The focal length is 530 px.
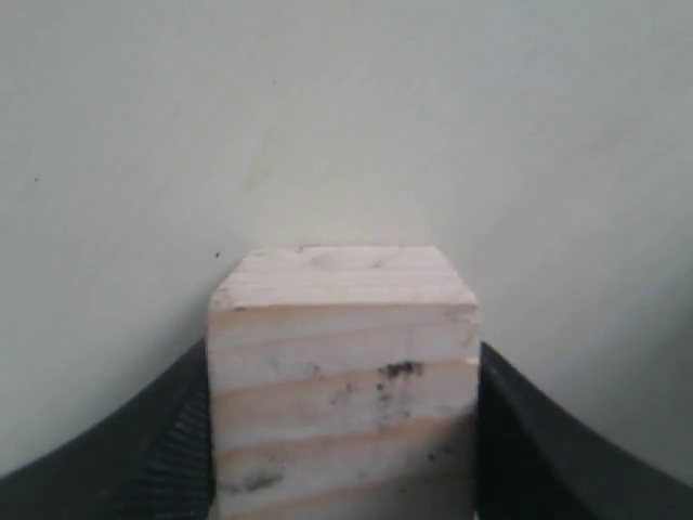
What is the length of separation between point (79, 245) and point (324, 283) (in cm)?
7.7

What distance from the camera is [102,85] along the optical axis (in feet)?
0.445

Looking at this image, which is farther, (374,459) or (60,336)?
(60,336)

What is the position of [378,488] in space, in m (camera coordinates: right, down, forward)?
(0.006, 0.046, 0.098)

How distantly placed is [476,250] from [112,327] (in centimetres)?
10.1

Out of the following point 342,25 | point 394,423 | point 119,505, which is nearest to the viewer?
point 119,505

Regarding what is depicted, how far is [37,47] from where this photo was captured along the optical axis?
13.4 centimetres

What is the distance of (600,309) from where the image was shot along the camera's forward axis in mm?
144

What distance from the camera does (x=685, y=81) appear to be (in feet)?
0.438

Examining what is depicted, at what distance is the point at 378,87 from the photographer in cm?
13.5

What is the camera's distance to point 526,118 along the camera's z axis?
0.136 meters

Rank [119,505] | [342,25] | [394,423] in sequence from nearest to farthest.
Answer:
[119,505]
[394,423]
[342,25]

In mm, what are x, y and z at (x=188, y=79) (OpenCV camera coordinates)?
(-39, -39, 135)

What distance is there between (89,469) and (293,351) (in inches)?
1.40

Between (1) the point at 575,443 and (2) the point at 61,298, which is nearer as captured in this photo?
(1) the point at 575,443

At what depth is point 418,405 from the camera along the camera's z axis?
0.095 m

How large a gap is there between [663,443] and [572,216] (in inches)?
2.79

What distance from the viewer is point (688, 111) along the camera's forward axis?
0.135 m

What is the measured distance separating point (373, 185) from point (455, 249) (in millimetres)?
28

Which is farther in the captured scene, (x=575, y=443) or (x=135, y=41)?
(x=135, y=41)

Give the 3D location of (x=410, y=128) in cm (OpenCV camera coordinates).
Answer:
(1.7, -2.8, 13.6)

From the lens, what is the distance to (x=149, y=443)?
0.243 ft

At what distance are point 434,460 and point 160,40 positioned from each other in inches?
4.51
